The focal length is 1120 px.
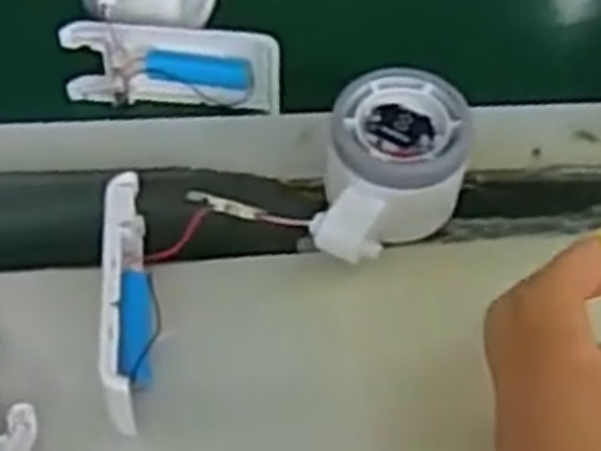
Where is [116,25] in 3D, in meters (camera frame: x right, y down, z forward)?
(-0.087, -0.095, 0.537)

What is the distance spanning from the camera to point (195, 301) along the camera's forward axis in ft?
1.496

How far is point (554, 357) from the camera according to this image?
341 millimetres

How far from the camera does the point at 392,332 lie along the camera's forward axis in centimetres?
44.1

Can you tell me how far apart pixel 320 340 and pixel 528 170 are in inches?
5.58

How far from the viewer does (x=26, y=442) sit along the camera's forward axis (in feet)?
1.354

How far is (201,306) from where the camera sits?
1.494 ft

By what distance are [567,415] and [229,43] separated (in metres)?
0.274

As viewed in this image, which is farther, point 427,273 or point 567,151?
point 567,151

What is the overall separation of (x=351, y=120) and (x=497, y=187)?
0.085 meters

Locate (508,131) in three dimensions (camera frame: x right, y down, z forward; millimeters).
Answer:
(97, -44, 533)

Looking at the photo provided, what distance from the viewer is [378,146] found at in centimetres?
46.7

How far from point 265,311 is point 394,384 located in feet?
0.199

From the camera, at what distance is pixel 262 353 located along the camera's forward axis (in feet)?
1.471

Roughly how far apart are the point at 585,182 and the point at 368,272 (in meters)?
0.124

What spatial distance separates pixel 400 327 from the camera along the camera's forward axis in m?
0.441

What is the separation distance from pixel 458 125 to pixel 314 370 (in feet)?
0.389

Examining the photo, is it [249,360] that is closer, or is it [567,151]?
[249,360]

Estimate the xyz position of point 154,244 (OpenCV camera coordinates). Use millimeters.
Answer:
(-65, 8, 496)

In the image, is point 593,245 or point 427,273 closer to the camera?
point 593,245

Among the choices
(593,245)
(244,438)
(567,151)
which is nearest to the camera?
(593,245)

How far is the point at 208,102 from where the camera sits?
54.9 centimetres

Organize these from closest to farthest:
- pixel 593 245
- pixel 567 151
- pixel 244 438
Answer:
1. pixel 593 245
2. pixel 244 438
3. pixel 567 151
